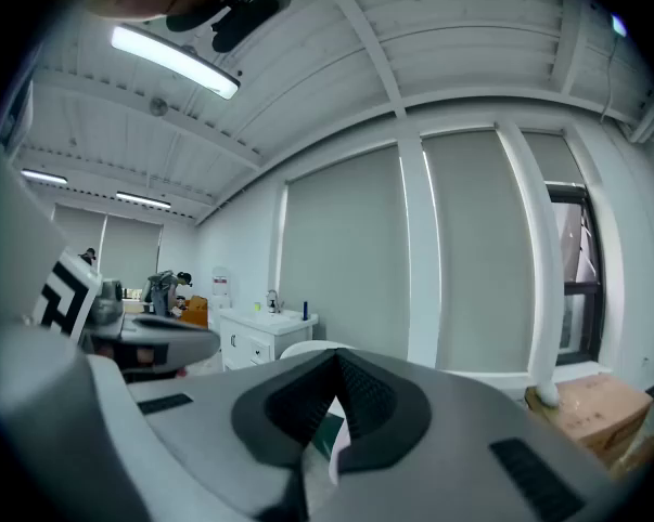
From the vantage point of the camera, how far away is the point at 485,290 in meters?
0.881

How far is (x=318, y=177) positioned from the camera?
6.484ft

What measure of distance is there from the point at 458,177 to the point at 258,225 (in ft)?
7.939

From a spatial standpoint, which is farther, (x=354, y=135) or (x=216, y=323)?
(x=216, y=323)

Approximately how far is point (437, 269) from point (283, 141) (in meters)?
2.313

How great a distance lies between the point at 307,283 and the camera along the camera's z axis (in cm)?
181.3

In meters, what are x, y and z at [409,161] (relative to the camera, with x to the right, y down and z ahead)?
(0.701, -0.867, 1.215)

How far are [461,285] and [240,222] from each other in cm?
315.6

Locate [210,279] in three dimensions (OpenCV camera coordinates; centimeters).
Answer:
(-261.7, 40.3, 328.6)

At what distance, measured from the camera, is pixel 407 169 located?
4.004 feet

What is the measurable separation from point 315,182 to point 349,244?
100.6cm

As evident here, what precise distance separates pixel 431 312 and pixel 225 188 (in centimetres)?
397.5

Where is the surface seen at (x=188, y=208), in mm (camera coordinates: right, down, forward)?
(-3868, -1498, 3756)

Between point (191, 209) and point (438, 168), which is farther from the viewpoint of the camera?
point (191, 209)

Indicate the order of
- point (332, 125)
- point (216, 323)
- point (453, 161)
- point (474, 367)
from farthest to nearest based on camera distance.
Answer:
point (216, 323) → point (332, 125) → point (453, 161) → point (474, 367)

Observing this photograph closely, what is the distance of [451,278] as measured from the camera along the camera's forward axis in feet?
3.405

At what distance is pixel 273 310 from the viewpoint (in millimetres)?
1733

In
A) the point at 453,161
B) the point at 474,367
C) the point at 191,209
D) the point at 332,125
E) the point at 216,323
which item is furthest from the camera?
the point at 191,209

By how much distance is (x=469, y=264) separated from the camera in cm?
97.6

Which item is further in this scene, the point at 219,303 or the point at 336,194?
the point at 219,303

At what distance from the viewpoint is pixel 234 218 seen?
113.66 inches

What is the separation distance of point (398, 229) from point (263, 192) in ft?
6.831

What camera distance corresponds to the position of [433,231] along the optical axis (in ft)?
3.445
